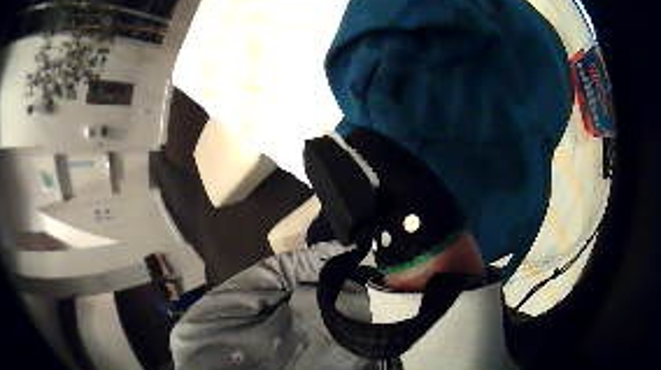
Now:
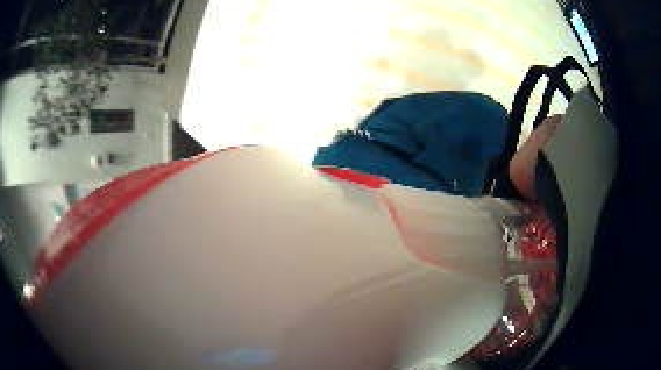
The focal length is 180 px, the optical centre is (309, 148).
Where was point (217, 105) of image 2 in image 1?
[212, 51]
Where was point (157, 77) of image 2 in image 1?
[160, 53]
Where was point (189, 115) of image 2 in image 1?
[182, 69]
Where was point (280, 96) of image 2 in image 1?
[285, 24]
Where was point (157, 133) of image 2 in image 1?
[154, 111]
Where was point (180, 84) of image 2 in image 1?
[178, 41]
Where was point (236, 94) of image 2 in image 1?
[234, 33]
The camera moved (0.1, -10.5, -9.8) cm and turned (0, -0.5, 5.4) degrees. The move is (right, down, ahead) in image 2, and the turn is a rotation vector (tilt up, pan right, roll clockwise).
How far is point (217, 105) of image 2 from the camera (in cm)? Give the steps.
In image 1: (212, 51)
Lens distortion: too large to triangulate
Estimated depth: about 51.3 cm
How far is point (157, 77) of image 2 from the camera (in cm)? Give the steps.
In image 1: (160, 53)
Lens distortion: too large to triangulate
Estimated depth: about 190.2 cm
